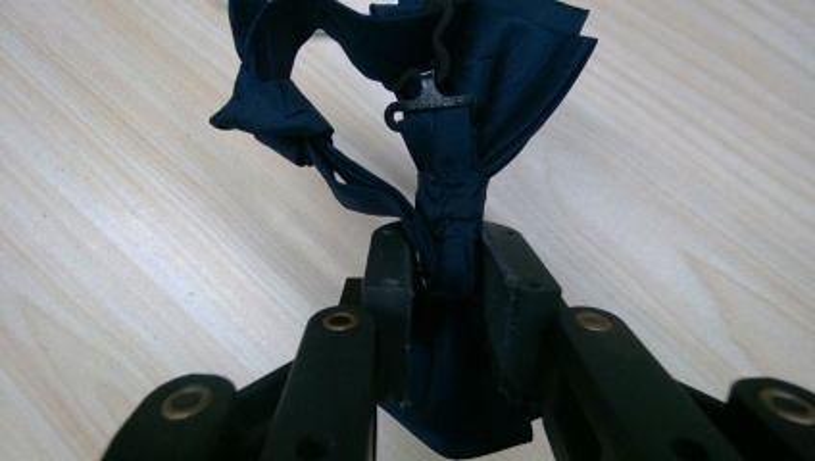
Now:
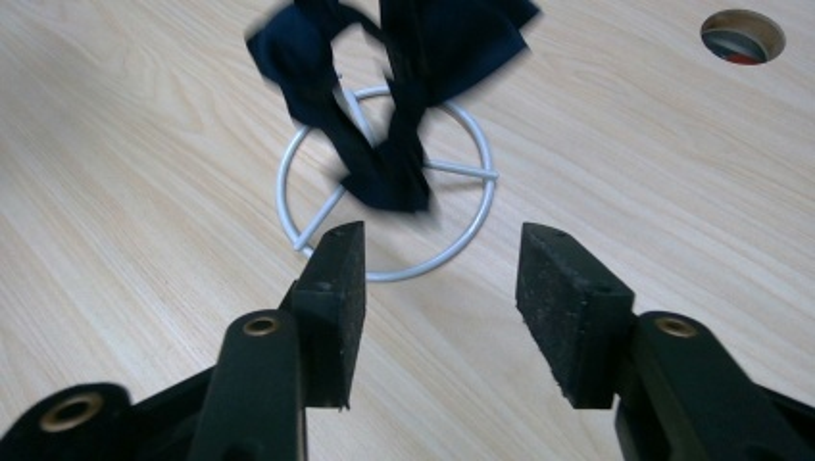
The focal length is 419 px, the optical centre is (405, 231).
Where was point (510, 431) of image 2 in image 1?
hidden
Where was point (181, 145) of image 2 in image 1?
out of view
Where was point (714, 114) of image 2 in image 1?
out of view
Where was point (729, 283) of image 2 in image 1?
[745, 30]
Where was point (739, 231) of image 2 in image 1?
out of view
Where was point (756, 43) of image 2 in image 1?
out of view
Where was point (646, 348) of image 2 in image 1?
on the gripper
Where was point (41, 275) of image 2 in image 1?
out of view
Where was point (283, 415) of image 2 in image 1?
on the gripper
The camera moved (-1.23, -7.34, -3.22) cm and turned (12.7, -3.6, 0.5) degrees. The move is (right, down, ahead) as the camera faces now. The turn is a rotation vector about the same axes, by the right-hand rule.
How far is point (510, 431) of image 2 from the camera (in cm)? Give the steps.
Same point in image 1: hidden, so can't triangulate
Estimated depth ≈ 20.0 cm
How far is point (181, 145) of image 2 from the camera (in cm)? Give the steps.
Same point in image 1: out of view, so can't triangulate
Estimated depth ≈ 28.9 cm
